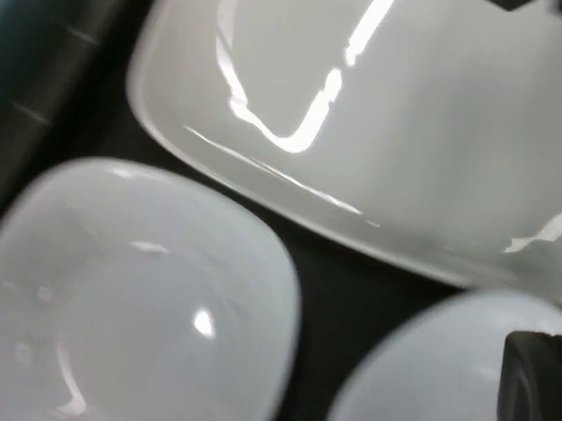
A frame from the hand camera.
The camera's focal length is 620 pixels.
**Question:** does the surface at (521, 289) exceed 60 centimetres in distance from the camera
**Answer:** Nope.

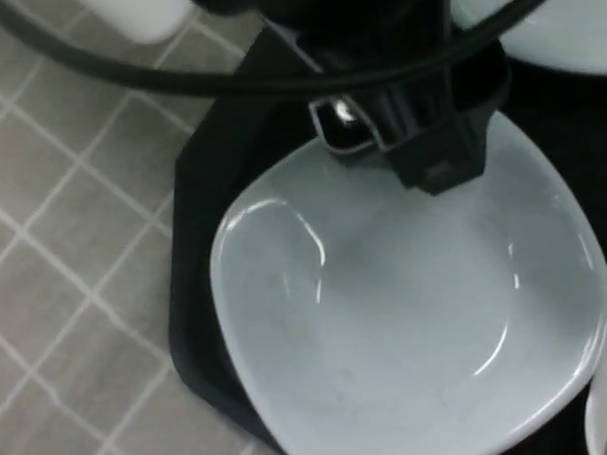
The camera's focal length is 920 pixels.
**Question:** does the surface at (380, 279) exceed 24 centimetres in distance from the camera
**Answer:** Yep.

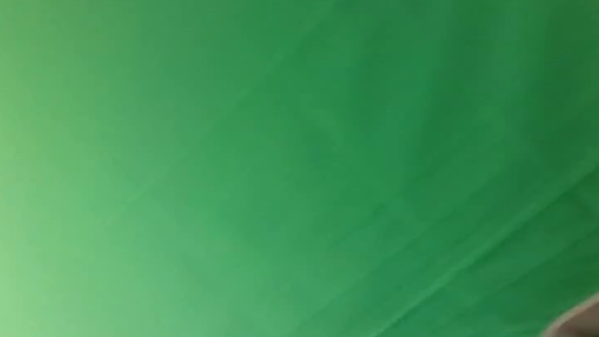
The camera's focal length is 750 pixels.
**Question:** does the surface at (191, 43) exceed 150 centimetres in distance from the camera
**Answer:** Nope.

